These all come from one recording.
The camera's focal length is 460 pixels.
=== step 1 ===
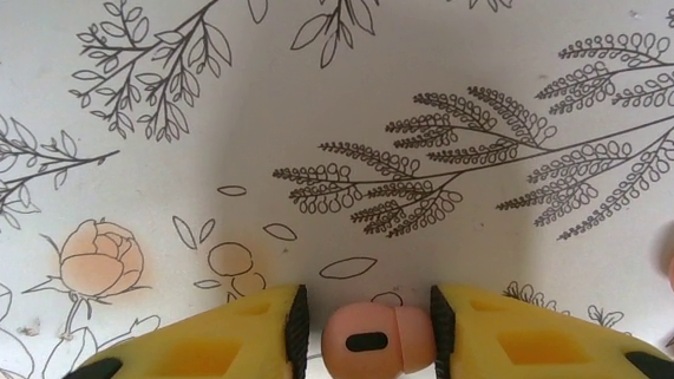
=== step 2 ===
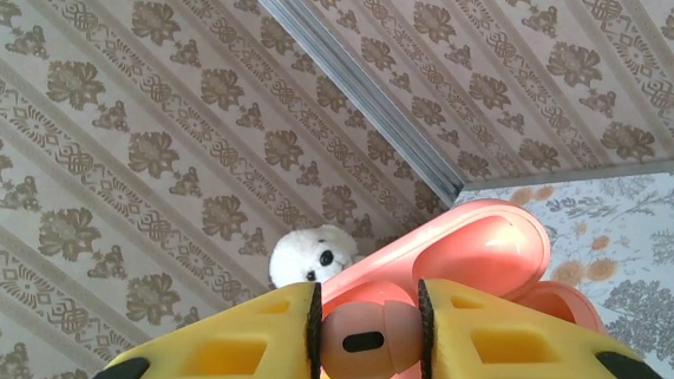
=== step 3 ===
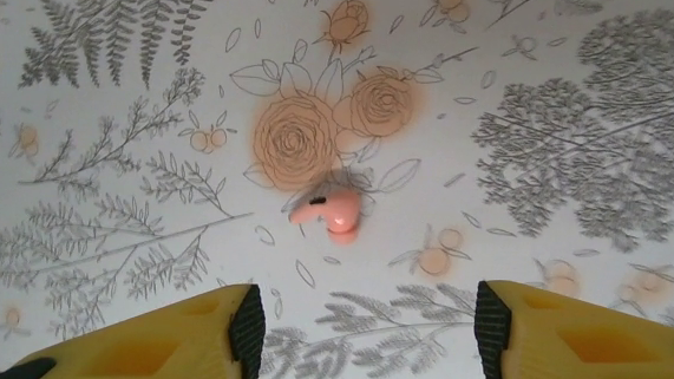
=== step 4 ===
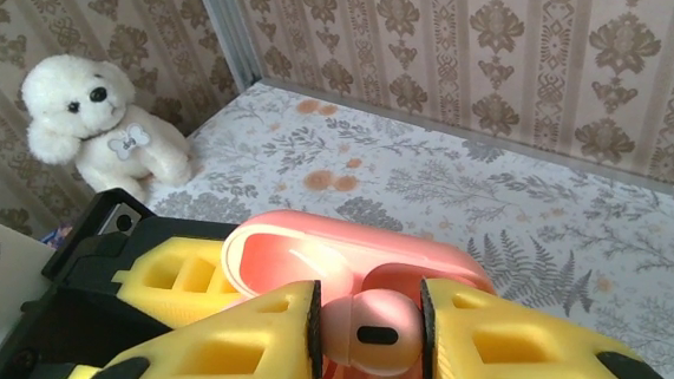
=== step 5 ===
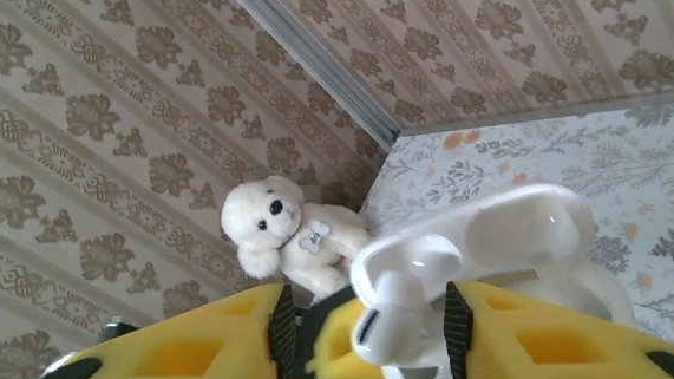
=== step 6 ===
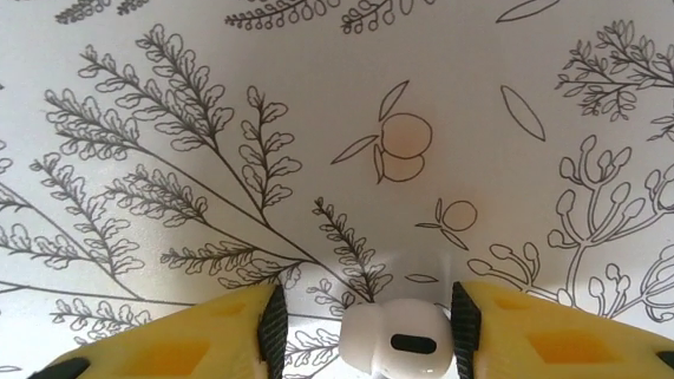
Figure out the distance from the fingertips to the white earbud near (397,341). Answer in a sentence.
From the end effector fingertips to the white earbud near (397,341) it is 0.9 centimeters.
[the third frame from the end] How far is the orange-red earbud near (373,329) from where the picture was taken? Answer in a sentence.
The camera is separated from the orange-red earbud near (373,329) by 8.5 centimeters.
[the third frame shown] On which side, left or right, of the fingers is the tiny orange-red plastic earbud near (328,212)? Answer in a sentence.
The side of the gripper that the tiny orange-red plastic earbud near (328,212) is on is the left.
